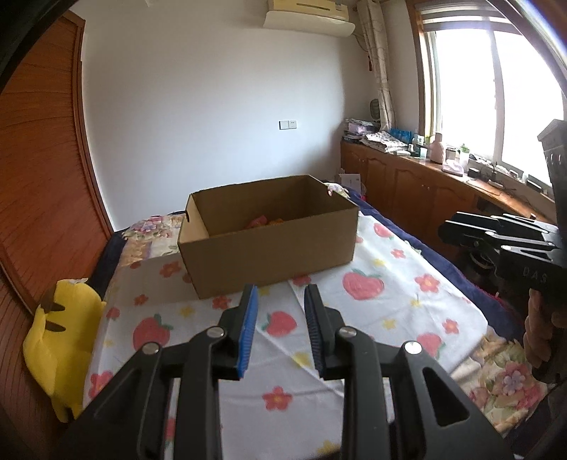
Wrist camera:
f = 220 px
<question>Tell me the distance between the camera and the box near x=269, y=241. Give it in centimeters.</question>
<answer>About 33.7cm.</answer>
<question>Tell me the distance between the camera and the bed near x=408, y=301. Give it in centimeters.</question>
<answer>About 32.2cm.</answer>
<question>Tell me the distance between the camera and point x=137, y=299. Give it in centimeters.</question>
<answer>About 35.6cm.</answer>
